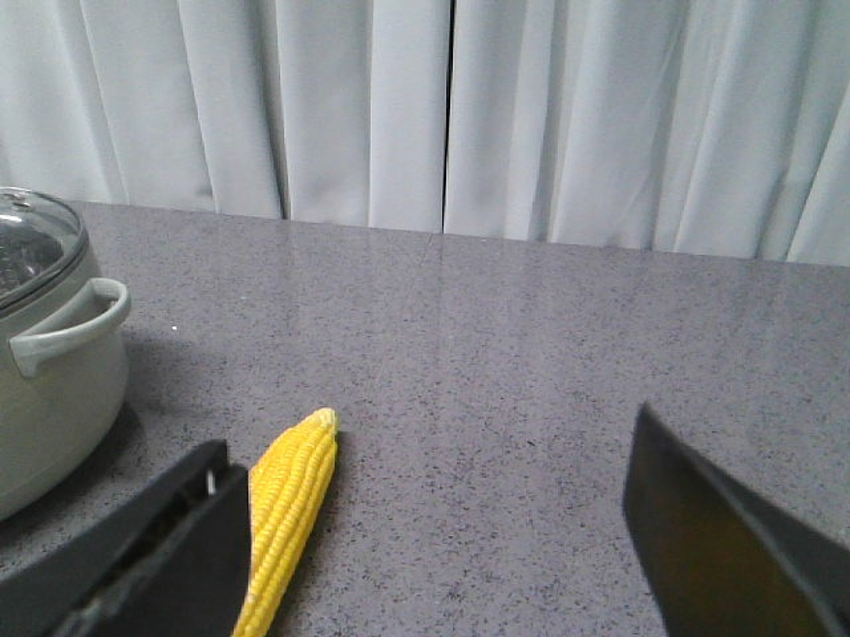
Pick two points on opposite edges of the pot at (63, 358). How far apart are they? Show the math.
Real size ≈ 18.4 cm
Opposite edges: (65, 203), (65, 477)
Size in pixels = 477 - 203 = 274 px
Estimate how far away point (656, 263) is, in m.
0.73
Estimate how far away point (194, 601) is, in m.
0.09
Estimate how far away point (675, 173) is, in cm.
71.9
